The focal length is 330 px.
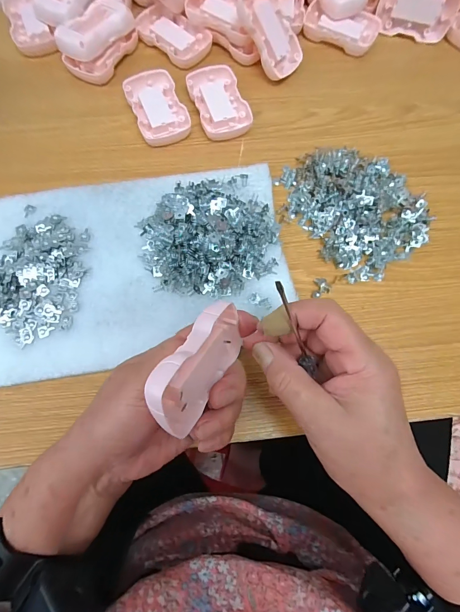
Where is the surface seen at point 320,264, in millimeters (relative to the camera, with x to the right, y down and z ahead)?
(91, -42, 329)

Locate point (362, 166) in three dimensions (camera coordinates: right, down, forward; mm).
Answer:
(141, -149, 350)

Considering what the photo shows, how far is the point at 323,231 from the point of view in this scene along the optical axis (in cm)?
33.1

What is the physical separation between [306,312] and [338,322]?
1.9 centimetres

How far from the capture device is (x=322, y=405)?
0.625 feet

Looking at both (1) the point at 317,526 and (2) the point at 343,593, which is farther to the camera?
(1) the point at 317,526

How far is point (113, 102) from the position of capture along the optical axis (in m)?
0.38

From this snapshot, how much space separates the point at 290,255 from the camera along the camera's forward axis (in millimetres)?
330

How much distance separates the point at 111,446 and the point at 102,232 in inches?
8.04

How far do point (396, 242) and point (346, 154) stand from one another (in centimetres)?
11.2

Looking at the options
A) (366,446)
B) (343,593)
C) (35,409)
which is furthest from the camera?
(35,409)

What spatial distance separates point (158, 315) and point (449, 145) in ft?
1.22

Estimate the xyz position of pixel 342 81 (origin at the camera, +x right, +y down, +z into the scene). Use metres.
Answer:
(0.135, -0.271, 0.395)

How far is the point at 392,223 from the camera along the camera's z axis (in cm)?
33.2

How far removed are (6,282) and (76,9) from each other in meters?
0.33

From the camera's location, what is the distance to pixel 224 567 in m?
0.25

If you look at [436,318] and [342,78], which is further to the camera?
[342,78]

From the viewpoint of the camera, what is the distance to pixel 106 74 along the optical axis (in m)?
0.38

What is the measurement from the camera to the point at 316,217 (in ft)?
1.09

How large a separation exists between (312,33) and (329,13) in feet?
0.10

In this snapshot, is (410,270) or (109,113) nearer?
(410,270)

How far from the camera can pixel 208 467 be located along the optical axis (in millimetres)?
958

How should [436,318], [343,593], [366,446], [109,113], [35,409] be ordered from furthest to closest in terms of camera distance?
[109,113] > [436,318] > [35,409] > [343,593] > [366,446]
